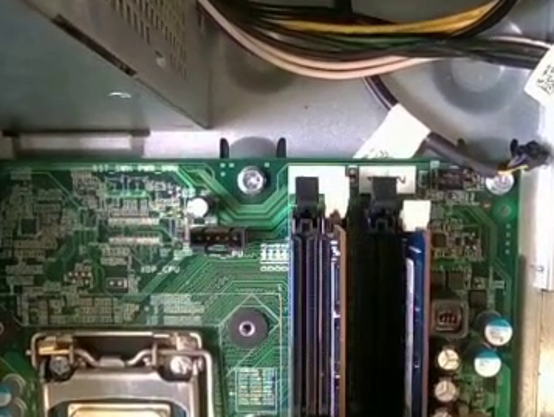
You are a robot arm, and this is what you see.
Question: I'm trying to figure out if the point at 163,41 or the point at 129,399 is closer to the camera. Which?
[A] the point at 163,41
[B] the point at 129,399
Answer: A

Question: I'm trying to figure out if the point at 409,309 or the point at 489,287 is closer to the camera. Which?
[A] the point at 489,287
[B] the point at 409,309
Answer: B

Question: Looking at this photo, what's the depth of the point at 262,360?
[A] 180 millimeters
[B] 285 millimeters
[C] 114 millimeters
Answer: A

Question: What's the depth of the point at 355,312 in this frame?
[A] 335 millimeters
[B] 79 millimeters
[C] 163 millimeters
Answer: C

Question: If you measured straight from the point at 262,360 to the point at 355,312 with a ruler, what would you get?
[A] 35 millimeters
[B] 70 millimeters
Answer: A

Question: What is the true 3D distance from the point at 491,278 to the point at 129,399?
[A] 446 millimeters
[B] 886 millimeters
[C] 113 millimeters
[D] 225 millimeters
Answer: C

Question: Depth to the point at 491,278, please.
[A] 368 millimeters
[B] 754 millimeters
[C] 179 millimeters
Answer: C

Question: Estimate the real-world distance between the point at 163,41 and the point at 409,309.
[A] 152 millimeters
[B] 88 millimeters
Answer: B

